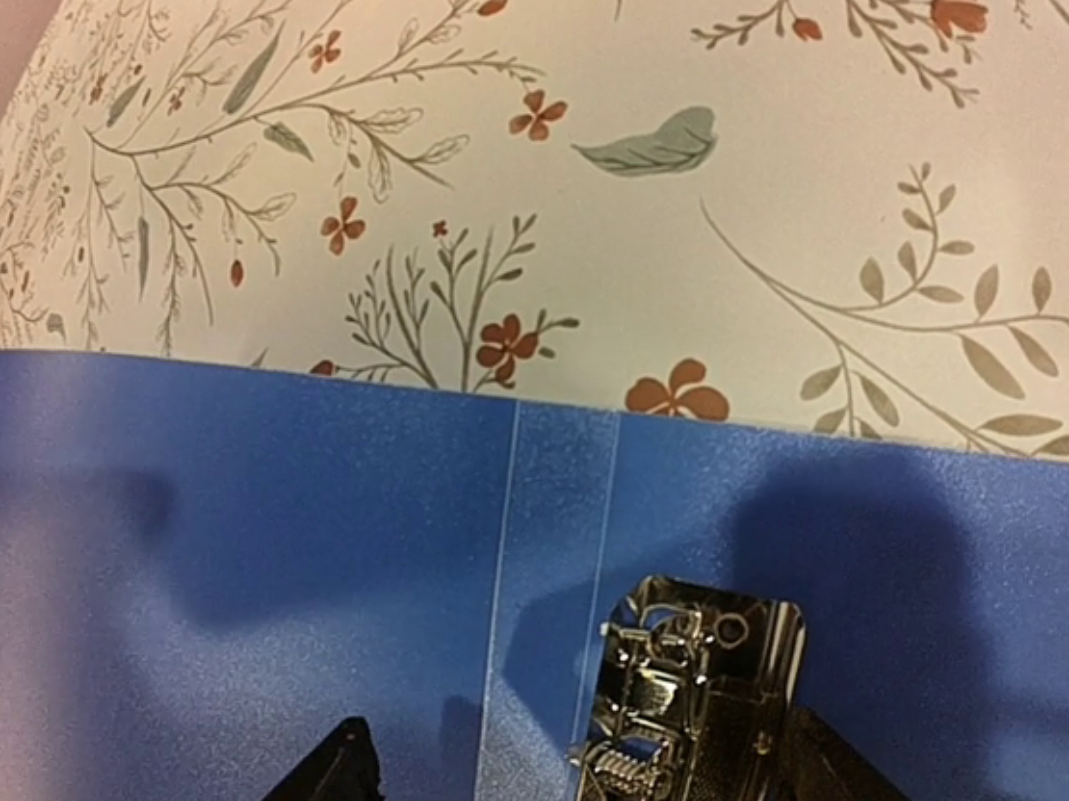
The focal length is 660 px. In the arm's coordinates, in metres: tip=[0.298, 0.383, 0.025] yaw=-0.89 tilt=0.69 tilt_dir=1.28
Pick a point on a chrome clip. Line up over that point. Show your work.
Chrome clip: pixel (702, 661)
Going straight down, the gripper lands at: (592, 739)
Error right in the picture ≈ 0.018 m
Error up in the picture ≈ 0.014 m
Picture right, in the arm's axes = (cos(yaw), sin(yaw)) = (cos(-0.89), sin(-0.89)) = (0.629, -0.777)
Picture up, in the arm's axes = (-sin(yaw), cos(yaw)) = (0.777, 0.629)
Move = error right · picture right + error up · picture up = 0.018 · (0.629, -0.777) + 0.014 · (0.777, 0.629) = (0.022, -0.005) m
Goal = tip + move = (0.298, 0.383) + (0.022, -0.005) = (0.320, 0.378) m
Distance to move = √(0.022² + (-0.005)²) = 0.023 m
Lined up before the move (within 0.02 m)? 0.023 ≥ 0.02, so no
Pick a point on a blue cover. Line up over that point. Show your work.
Blue cover: pixel (212, 561)
Going straight down, the gripper lands at: (592, 739)
Error right in the picture ≈ -0.109 m
Error up in the picture ≈ 0.023 m
Picture right, in the arm's axes = (cos(yaw), sin(yaw)) = (cos(-0.89), sin(-0.89)) = (0.629, -0.777)
Picture up, in the arm's axes = (-sin(yaw), cos(yaw)) = (0.777, 0.629)
Move = error right · picture right + error up · picture up = -0.109 · (0.629, -0.777) + 0.023 · (0.777, 0.629) = (-0.051, 0.099) m
Goal = tip + move = (0.298, 0.383) + (-0.051, 0.099) = (0.247, 0.482) m
Distance to move = √((-0.051)² + 0.099²) = 0.111 m
Lined up before the move (within 0.02 m)? 0.111 ≥ 0.02, so no
